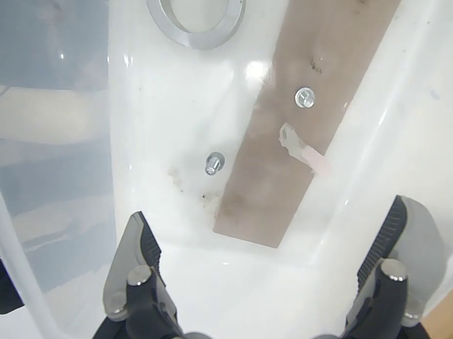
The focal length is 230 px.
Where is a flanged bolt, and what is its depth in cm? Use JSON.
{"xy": [304, 97], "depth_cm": 15.0}
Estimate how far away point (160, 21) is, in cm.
11.8
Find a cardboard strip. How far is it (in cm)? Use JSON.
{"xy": [329, 49], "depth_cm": 13.7}
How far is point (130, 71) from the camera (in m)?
0.139
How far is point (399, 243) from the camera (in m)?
0.086
